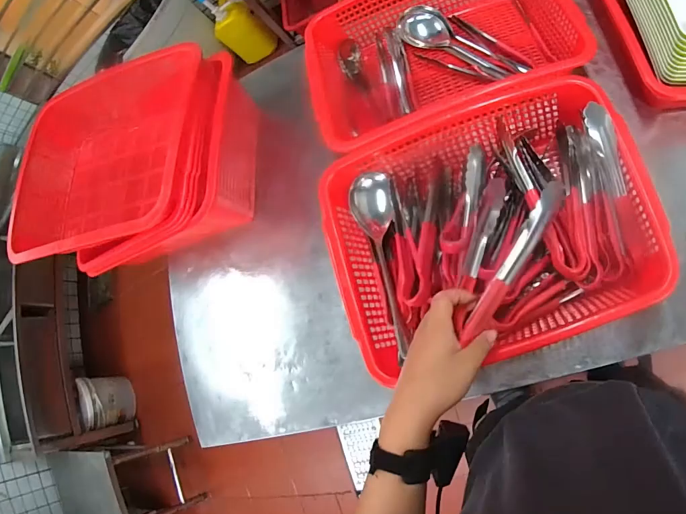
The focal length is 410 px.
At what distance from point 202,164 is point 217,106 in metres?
0.112

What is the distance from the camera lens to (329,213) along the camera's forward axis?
0.599 m

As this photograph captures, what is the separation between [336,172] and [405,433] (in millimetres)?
392

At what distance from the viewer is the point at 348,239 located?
0.597 meters

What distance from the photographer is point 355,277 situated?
1.884 ft

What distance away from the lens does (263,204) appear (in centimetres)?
82.8

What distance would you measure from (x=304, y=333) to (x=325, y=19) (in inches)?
22.99

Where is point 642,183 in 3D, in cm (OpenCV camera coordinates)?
(36.4, -11.1, 41.8)

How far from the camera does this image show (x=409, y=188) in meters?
0.592

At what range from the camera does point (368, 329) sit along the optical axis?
0.550 m

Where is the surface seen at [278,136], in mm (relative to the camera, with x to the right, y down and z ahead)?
(-157, -262, 885)

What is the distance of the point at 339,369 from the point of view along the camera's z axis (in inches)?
27.29

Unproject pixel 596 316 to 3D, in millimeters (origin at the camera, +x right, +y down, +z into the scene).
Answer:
(302, 68, 424)

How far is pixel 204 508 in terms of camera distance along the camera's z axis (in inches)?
76.45

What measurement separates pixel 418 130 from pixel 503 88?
0.139m

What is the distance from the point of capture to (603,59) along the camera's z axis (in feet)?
1.886

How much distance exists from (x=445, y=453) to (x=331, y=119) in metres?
0.512
